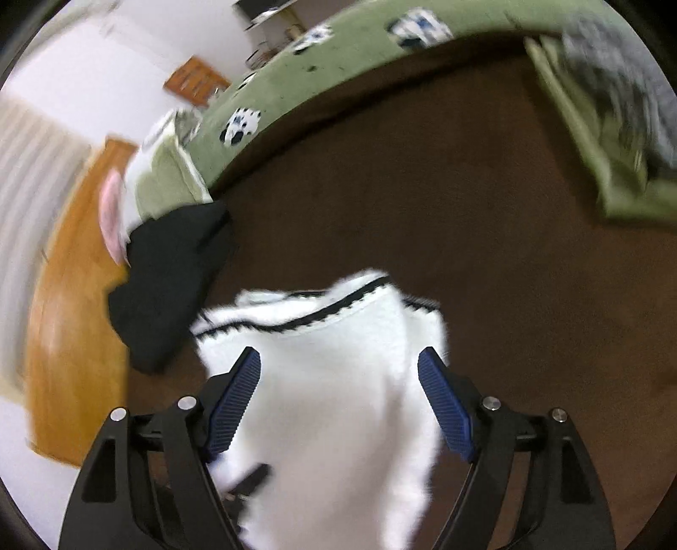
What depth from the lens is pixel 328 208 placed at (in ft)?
1.14

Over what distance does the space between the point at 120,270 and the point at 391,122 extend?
103.0 centimetres

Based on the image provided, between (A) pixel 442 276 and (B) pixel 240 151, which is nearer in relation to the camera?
(A) pixel 442 276

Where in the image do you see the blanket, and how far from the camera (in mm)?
(169, 270), 461 mm

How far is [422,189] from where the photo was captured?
27.4cm

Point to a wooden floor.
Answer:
(68, 338)

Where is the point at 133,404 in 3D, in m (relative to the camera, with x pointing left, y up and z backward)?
(0.676, -0.405, -0.587)

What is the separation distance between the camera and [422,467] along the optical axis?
0.554ft

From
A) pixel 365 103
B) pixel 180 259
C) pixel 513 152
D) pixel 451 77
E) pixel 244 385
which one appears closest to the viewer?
pixel 244 385

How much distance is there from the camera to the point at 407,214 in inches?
10.84

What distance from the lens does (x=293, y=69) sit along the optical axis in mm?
356

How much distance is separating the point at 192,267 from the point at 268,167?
0.25 metres

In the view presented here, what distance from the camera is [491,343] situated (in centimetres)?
18.9

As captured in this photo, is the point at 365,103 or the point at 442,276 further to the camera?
the point at 365,103

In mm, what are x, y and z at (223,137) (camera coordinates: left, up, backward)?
(246, 310, -461)

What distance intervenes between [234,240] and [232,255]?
0.112 ft

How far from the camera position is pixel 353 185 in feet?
1.10

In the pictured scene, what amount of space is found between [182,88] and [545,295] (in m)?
2.00

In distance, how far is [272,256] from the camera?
0.39 m
